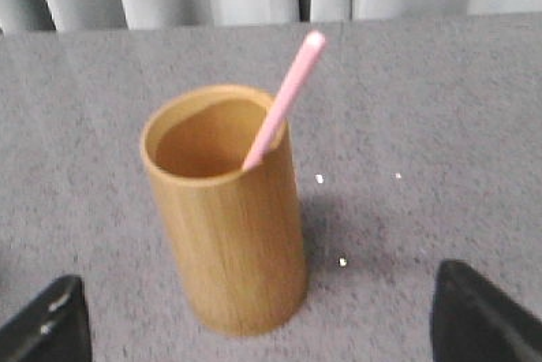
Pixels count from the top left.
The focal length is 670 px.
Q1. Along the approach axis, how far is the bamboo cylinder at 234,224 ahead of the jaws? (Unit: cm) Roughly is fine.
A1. Moving straight along its axis, the tool tip reaches the level of the bamboo cylinder at 234,224 after 21 centimetres.

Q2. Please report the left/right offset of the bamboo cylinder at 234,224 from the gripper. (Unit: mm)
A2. The lateral move that lines the hand up with the bamboo cylinder at 234,224 is 15 millimetres to the left.

